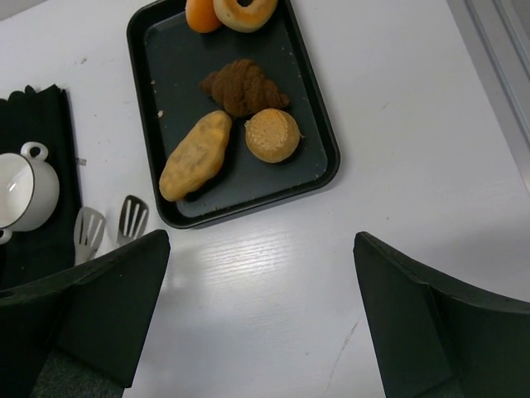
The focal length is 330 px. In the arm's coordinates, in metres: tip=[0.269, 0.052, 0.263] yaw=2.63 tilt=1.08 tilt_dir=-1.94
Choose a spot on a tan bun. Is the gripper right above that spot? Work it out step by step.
Tan bun: at (245, 20)
Going straight down, the gripper lands at: (321, 251)
Offset right in the picture ≈ -0.085 m
Offset up in the picture ≈ 0.293 m
Picture right, in the arm's axes = (cos(yaw), sin(yaw)) = (cos(2.63), sin(2.63)) = (-0.872, 0.490)
Picture up, in the arm's axes = (-sin(yaw), cos(yaw)) = (-0.490, -0.872)
Move = offset right × picture right + offset up × picture up = -0.085 × (-0.872, 0.490) + 0.293 × (-0.490, -0.872) = (-0.069, -0.297) m
Goal = tip + move = (0.269, 0.052) + (-0.069, -0.297) = (0.200, -0.245) m
Length of the move = √((-0.069)² + (-0.297)²) = 0.305 m
Lined up (within 0.02 m)? 0.305 ≥ 0.02, so no
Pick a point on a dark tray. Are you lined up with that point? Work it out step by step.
Dark tray: at (171, 57)
Going straight down, the gripper lands at: (321, 251)
Offset right in the picture ≈ -0.212 m
Offset up in the picture ≈ 0.281 m
Picture right, in the arm's axes = (cos(yaw), sin(yaw)) = (cos(2.63), sin(2.63)) = (-0.872, 0.490)
Picture up, in the arm's axes = (-sin(yaw), cos(yaw)) = (-0.490, -0.872)
Move = offset right × picture right + offset up × picture up = -0.212 × (-0.872, 0.490) + 0.281 × (-0.490, -0.872) = (0.047, -0.349) m
Goal = tip + move = (0.269, 0.052) + (0.047, -0.349) = (0.316, -0.297) m
Length of the move = √(0.047² + (-0.349)²) = 0.352 m
Lined up (within 0.02 m)? 0.352 ≥ 0.02, so no
